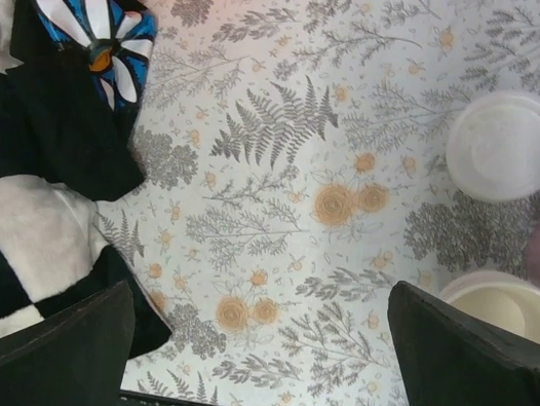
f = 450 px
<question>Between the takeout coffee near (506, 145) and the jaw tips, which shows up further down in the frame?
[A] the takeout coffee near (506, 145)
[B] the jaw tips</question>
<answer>B</answer>
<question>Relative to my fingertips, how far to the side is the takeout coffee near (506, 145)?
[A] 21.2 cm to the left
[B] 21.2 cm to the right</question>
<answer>B</answer>
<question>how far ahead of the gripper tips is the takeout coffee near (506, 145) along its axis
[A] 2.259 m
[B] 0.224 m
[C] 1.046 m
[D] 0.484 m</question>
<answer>B</answer>
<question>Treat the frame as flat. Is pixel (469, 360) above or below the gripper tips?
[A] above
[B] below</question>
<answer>B</answer>
